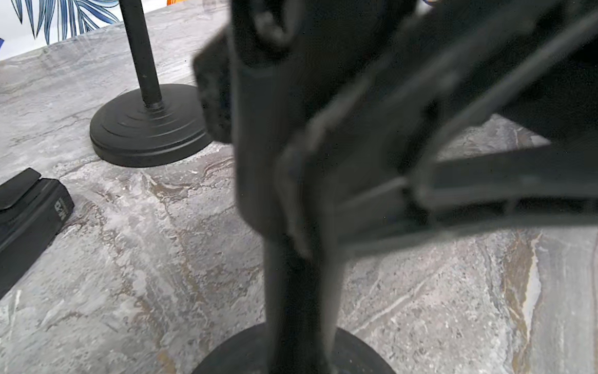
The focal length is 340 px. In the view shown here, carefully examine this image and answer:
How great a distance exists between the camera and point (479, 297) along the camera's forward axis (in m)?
0.19

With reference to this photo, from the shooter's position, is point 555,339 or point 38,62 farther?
point 38,62

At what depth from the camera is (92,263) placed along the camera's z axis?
0.21 meters

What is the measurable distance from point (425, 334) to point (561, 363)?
0.211 feet

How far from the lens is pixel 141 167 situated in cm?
28.1

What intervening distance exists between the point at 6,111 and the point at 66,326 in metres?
0.28

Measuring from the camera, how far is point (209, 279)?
0.665 ft

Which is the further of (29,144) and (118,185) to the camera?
(29,144)

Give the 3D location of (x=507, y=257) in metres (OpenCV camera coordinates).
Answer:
(0.130, 0.041, 0.214)

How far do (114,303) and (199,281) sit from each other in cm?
4.7

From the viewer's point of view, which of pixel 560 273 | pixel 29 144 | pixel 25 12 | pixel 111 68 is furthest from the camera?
pixel 25 12

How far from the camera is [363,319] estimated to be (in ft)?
0.61

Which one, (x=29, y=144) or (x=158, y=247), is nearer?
(x=158, y=247)

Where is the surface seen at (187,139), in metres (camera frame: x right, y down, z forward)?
(-0.093, -0.036, 0.288)

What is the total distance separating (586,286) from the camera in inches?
7.84

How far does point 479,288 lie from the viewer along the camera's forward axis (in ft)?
0.65

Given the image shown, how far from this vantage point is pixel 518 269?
0.21 metres

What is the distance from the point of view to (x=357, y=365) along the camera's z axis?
152 mm

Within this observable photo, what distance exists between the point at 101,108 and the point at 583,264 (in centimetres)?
39.1

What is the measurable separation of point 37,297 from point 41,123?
8.22 inches

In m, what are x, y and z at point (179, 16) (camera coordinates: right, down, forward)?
(-0.198, -0.263, 0.577)

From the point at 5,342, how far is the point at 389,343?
0.20m

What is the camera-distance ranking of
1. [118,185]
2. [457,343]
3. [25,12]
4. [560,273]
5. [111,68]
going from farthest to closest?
1. [25,12]
2. [111,68]
3. [118,185]
4. [560,273]
5. [457,343]
